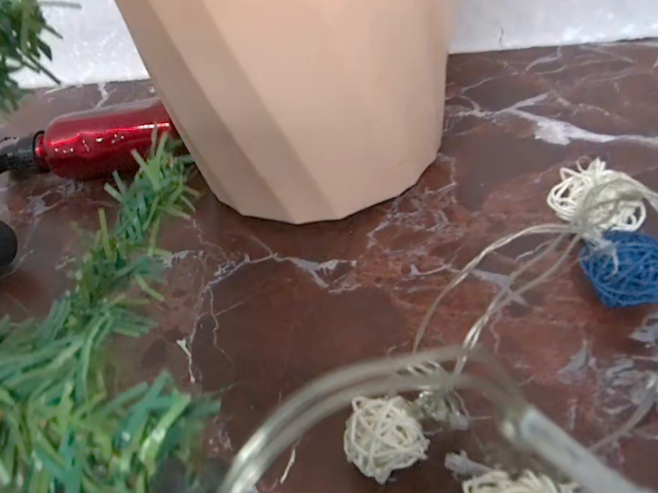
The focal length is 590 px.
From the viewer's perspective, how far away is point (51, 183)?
0.426m

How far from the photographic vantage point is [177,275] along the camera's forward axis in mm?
335

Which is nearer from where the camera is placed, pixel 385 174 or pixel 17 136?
pixel 385 174

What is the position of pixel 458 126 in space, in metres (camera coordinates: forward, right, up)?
(0.396, 0.077, 0.073)

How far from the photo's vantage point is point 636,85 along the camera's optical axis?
39.8cm

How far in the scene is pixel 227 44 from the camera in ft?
0.843

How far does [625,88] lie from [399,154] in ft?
0.525

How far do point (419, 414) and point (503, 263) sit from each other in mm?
92

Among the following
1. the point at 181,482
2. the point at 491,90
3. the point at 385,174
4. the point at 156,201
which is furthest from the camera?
the point at 491,90

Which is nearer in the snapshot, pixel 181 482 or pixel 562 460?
pixel 181 482

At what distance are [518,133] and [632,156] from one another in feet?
0.186

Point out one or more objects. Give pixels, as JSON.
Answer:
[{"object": "string lights", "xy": [384, 435]}]

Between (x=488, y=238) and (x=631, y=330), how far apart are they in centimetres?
7.0

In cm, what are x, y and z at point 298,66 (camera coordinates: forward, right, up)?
(26.6, -1.5, 7.7)

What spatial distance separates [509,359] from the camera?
27.6 centimetres

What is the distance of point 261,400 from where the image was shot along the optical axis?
27.3 centimetres

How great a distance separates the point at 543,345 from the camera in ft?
0.917

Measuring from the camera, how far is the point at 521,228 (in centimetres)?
32.8
